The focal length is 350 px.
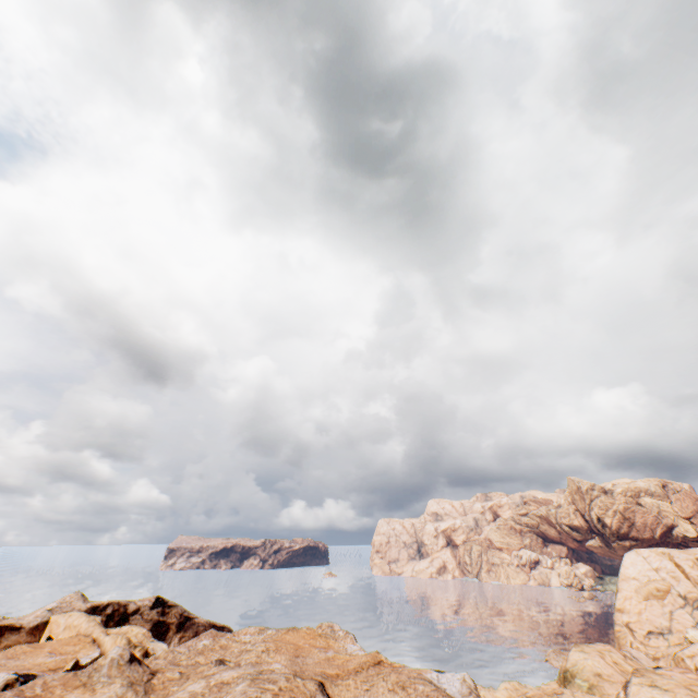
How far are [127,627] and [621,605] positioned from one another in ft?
314

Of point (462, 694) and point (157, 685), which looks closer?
point (462, 694)

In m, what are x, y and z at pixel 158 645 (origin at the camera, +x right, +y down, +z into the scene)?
(-30.13, 46.88, 55.25)

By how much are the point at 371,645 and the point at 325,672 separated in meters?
54.7

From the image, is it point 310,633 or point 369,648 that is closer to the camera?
point 310,633

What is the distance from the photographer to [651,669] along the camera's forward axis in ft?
90.2

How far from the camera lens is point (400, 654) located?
7031cm

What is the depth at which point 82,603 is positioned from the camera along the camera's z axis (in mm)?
63062

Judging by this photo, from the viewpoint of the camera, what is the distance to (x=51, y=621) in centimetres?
5438

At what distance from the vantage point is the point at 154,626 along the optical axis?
67500 millimetres

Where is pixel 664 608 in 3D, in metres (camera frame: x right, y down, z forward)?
(63.33, 51.95, 70.00)

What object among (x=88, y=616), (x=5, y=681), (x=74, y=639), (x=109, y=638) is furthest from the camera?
(x=88, y=616)

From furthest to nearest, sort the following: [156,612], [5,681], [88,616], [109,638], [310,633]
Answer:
1. [156,612]
2. [88,616]
3. [109,638]
4. [310,633]
5. [5,681]

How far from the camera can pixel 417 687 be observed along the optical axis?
27.0m

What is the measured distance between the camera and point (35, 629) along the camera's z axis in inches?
2146

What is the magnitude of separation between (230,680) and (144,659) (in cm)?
3116

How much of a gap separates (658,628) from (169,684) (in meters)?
89.3

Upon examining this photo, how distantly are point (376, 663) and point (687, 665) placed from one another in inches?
2306

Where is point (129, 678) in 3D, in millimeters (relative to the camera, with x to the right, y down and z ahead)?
(-19363, 29068, 30750)

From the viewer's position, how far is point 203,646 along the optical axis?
140ft

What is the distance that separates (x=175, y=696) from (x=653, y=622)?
8968 cm

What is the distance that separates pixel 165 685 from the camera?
104ft
